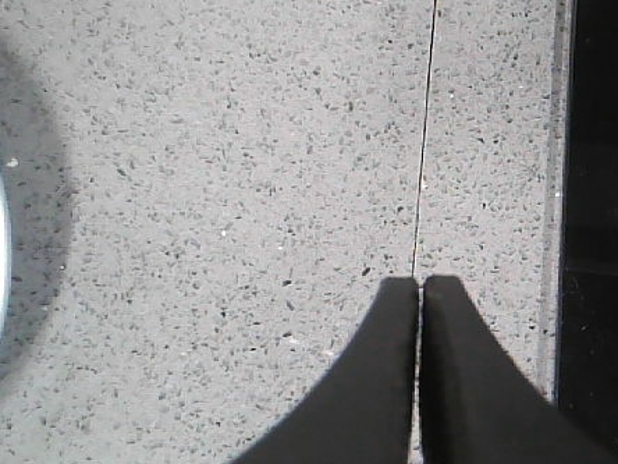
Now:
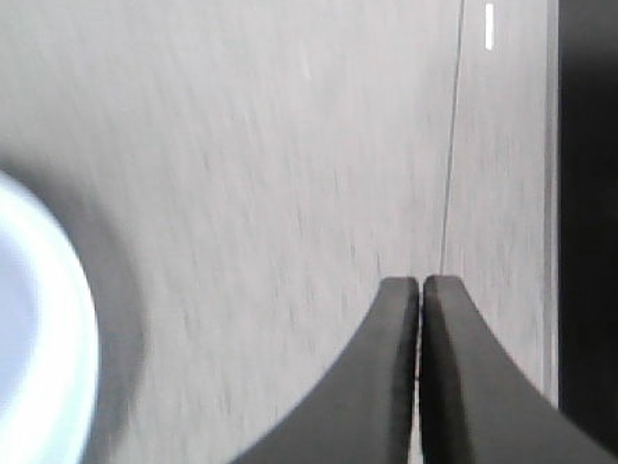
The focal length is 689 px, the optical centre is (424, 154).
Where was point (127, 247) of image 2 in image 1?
[35, 74]
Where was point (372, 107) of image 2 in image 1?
out of view
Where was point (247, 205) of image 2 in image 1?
[181, 20]
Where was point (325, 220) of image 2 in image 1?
[281, 40]
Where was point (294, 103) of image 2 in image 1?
out of view
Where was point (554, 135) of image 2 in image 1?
out of view
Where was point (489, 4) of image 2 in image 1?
out of view
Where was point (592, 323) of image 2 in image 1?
[604, 165]
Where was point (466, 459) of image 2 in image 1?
on the gripper
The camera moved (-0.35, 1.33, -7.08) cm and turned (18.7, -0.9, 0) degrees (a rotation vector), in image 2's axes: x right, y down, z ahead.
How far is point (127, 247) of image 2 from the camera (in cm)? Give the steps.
Match in image 1: (35, 74)
Lens distortion: small
With the camera's turn undone = (35, 74) rotated by (-18.7, 0.9, 0) degrees = (43, 301)
Shift in x = 43 - 127 = -84 px
Pixels from centre = 43 - 424 = -381 px
Depth = (focal length × move right - pixels from centre × move ahead) / shift = (689 × (-0.35) - (-381) × (-7.08)) / (-84) = (-241.15 - 2697.48) / (-84) = -2938.63 / (-84) = 35.0 cm
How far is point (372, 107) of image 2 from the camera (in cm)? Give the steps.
Match in image 1: out of view, so can't triangulate
Depth ≈ 40.2 cm
